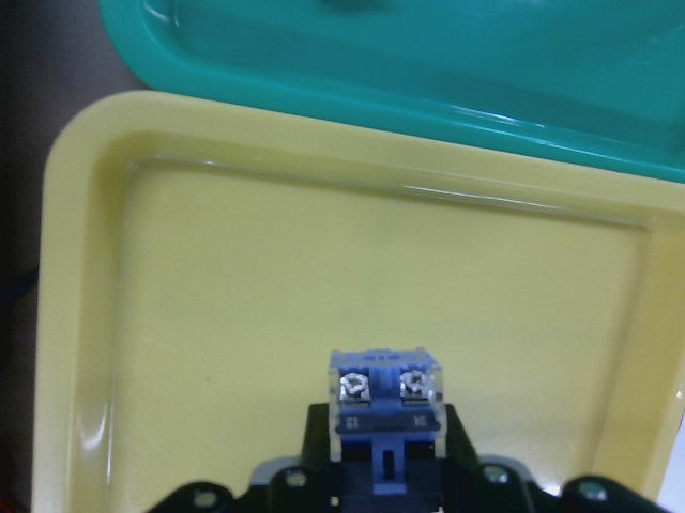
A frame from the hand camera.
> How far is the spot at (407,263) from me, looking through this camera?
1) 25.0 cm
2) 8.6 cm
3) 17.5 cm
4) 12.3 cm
1) 25.0 cm
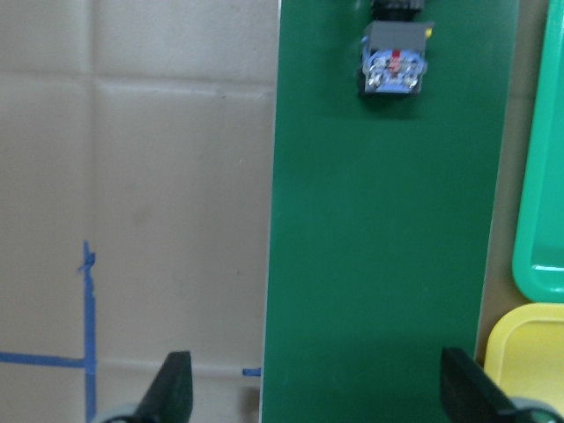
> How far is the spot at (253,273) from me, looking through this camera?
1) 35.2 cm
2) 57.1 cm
1) 35.2 cm
